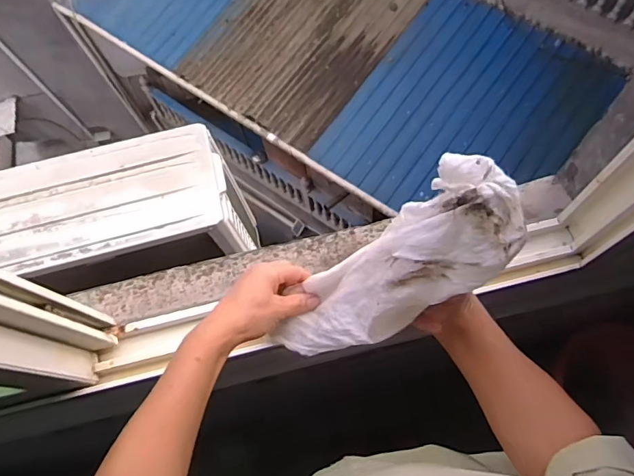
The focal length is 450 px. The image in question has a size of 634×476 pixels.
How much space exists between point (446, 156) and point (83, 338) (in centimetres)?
49.5

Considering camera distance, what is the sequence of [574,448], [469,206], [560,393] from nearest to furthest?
[469,206] → [574,448] → [560,393]

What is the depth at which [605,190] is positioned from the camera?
1.741 feet

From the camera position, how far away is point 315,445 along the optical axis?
0.541m

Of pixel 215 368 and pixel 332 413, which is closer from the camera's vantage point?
pixel 215 368

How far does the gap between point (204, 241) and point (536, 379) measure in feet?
2.570

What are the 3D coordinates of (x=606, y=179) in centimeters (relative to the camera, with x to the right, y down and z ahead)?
(33.8, -6.8, 51.3)

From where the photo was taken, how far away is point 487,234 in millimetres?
292

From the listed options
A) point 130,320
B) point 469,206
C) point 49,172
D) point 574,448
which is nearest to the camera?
point 469,206

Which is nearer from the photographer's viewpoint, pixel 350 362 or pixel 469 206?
pixel 469 206

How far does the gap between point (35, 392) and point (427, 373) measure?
0.485 metres

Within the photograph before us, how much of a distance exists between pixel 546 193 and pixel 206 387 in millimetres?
571

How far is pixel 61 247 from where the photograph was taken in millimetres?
966

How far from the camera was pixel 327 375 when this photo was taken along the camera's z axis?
56.4 cm

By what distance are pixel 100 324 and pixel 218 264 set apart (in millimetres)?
178

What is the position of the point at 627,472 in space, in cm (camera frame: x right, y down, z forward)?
(24.3, 18.3, 33.8)

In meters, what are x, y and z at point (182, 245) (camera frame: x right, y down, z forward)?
(-0.299, 0.018, 1.030)

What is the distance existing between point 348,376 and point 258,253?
0.798ft

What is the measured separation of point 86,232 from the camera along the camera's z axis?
0.955m

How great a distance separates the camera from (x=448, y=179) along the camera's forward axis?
323mm

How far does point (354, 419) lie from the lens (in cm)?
55.1

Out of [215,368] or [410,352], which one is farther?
[410,352]

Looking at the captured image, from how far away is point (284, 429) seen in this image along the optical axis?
0.542 metres
